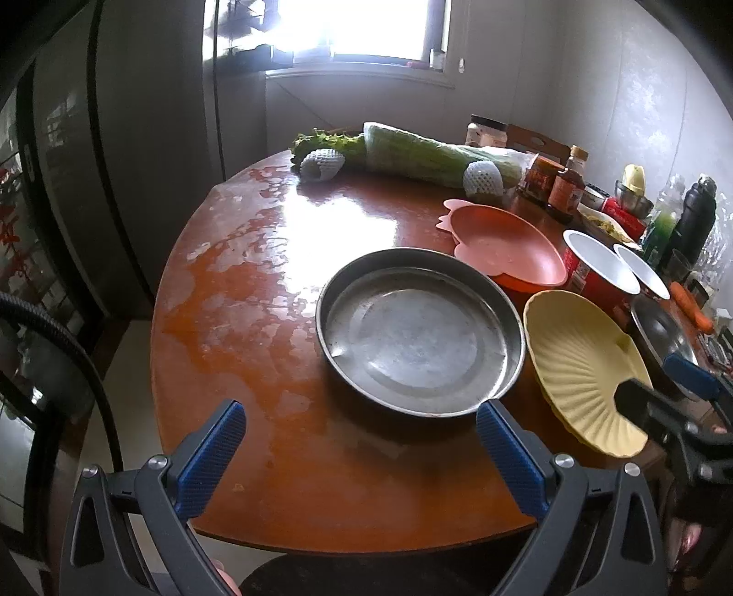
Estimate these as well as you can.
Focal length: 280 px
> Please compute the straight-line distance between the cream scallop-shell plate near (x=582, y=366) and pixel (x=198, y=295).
12.7 in
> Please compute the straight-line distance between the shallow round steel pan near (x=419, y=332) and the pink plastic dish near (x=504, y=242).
7.5 in
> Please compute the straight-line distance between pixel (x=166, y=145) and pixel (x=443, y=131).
49.0 in
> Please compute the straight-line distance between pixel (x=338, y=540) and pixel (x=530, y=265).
11.8 in
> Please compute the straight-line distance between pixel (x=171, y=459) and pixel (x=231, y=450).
1.2 in
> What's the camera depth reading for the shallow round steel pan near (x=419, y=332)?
7.6 in
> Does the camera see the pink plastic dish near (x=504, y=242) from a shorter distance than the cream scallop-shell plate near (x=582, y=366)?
No
